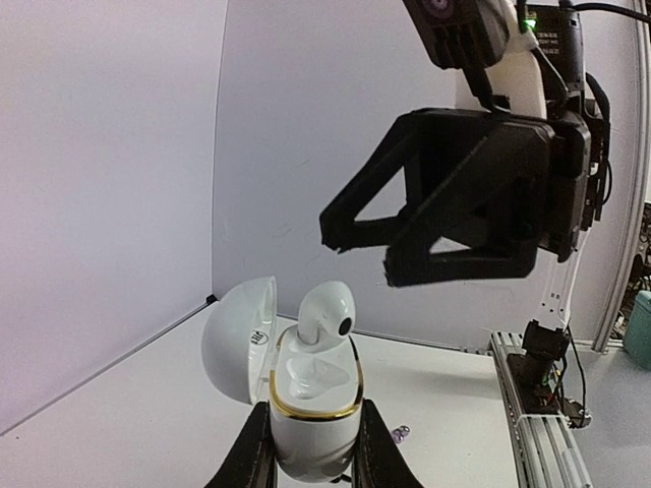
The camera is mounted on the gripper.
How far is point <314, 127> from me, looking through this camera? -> around 76.0 cm
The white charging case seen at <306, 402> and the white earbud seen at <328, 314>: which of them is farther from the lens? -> the white earbud
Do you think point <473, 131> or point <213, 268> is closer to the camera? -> point <473, 131>
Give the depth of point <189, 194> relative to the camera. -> around 77.5 cm
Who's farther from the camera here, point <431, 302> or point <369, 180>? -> point <431, 302>
